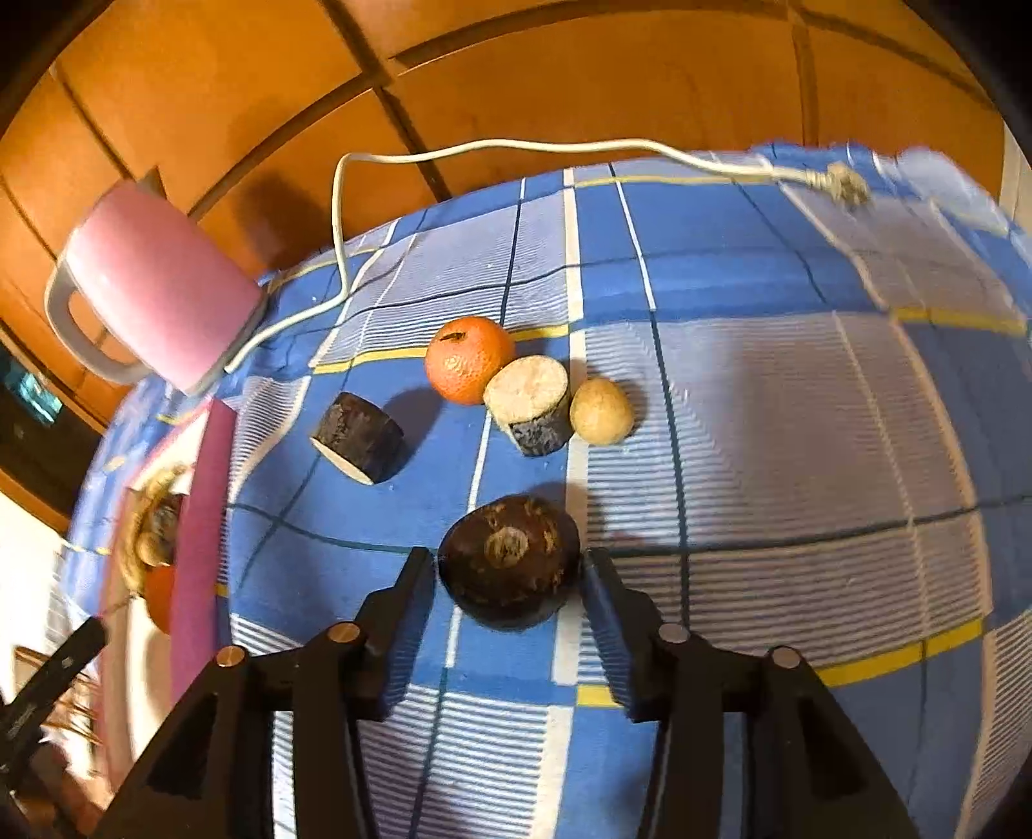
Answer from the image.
So how far is the orange seen at (467, 350) from the dark round fruit seen at (510, 557) (millimeters)? Just the number.
84
Determine the physical width of the dark round fruit seen at (510, 557). In millimeters, please. Just the number.
42
Tell me which of the orange seen at (467, 350) and the dark round fruit seen at (510, 557) is more distant from the lens.
orange
